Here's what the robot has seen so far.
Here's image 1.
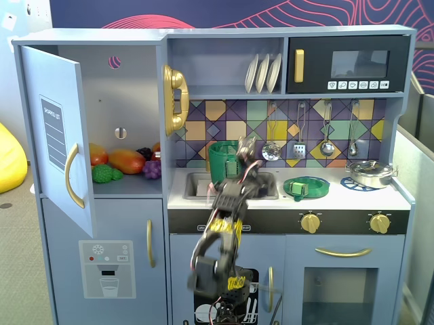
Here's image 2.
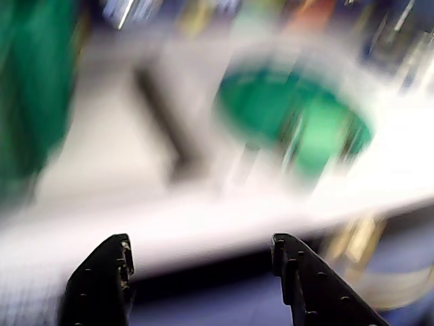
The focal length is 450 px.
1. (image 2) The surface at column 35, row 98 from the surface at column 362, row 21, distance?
412 mm.
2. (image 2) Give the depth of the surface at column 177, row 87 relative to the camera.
380 mm.
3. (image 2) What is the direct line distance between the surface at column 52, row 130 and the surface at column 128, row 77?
129 mm.
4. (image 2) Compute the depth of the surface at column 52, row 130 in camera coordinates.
265 mm.
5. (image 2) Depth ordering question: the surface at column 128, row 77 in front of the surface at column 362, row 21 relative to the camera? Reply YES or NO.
YES.
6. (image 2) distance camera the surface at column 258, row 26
478 mm.
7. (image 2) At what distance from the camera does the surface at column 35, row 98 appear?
235 mm.
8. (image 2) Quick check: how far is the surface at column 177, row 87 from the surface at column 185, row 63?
41 mm.
